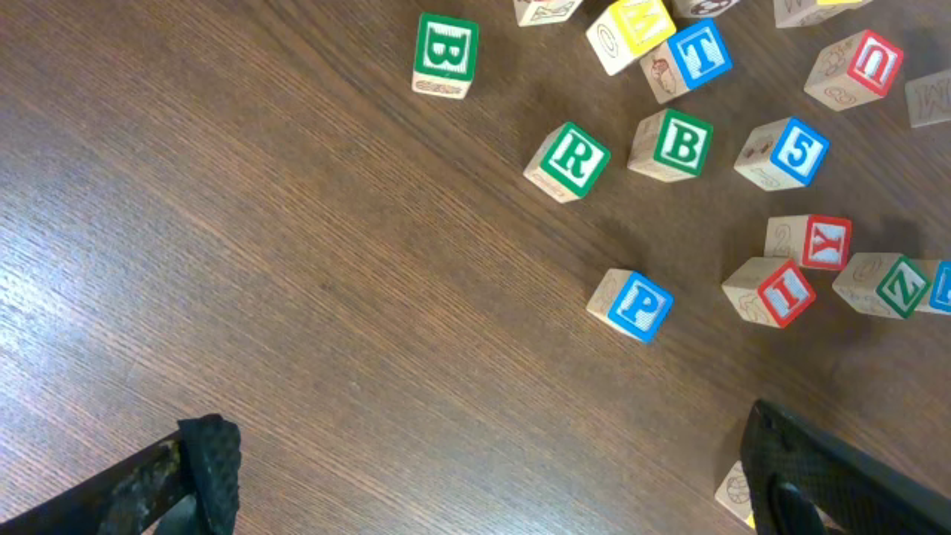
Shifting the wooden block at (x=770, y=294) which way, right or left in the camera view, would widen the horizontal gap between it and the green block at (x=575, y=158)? right
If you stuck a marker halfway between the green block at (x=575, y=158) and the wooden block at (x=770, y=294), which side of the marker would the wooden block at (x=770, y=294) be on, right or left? right
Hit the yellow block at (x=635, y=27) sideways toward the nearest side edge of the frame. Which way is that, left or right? right
